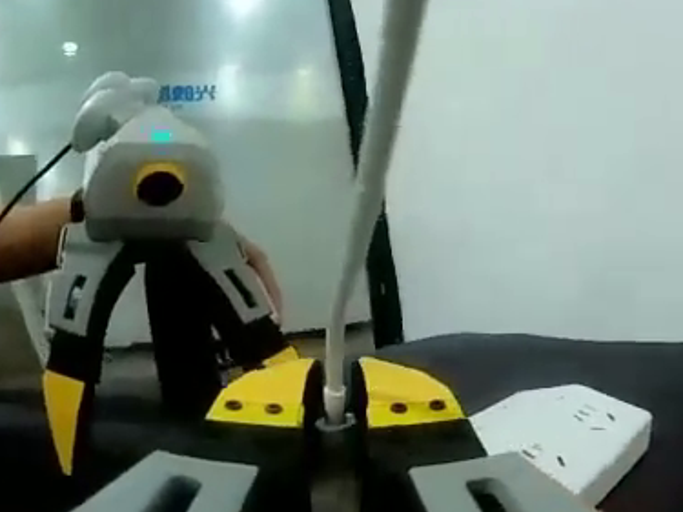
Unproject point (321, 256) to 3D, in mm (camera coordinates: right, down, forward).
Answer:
(-43, 0, 832)

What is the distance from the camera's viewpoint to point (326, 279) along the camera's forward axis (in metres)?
0.835

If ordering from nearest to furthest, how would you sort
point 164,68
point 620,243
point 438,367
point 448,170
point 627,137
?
point 627,137 < point 620,243 < point 438,367 < point 448,170 < point 164,68

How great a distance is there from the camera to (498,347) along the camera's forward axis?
1.514 ft

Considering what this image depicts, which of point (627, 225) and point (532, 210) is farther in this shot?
point (532, 210)

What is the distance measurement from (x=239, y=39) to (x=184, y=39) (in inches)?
5.27

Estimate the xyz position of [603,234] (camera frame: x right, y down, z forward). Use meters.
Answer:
(0.284, -0.010, 0.348)

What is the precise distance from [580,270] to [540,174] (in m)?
0.130

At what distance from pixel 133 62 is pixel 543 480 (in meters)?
0.940

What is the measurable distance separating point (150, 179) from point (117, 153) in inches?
0.77

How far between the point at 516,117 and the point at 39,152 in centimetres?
90.9

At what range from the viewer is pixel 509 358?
1.335ft

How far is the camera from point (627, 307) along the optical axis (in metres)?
0.327

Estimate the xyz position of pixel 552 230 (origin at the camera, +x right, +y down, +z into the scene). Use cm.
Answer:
(25.6, -2.1, 41.7)

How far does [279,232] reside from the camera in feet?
2.629

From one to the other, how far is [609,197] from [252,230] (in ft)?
2.126

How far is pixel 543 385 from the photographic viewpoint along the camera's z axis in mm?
301

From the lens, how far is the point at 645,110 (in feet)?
0.880

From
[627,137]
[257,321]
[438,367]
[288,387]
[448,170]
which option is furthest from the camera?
[448,170]

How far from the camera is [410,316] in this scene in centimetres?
77.7

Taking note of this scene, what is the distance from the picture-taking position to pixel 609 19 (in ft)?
0.891

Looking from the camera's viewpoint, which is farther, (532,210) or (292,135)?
(292,135)

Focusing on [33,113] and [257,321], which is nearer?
[257,321]
